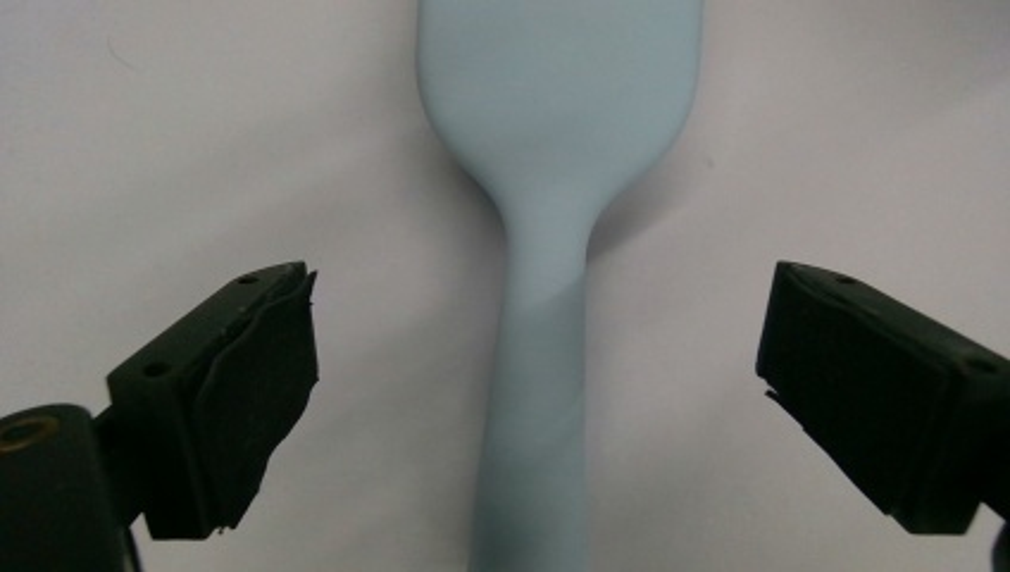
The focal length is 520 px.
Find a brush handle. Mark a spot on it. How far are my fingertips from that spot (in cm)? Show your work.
Where the fingertips would meet: at (550, 295), depth ≈ 11.2 cm
Brush handle: at (532, 482), depth ≈ 12.5 cm
Ahead = object depth - fingertip depth = 12.5 - 11.2 = 1.3 cm
Right of the fingertips ≈ -0.3 cm
Down from the fingertips ≈ 4.5 cm
Straight-line distance = √(ahead² + right² + down²) = √(1.3² + (-0.3)² + 4.5²) = 4.7 cm
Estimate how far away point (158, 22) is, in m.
0.162
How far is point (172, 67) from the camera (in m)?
0.161
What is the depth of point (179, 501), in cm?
6.4
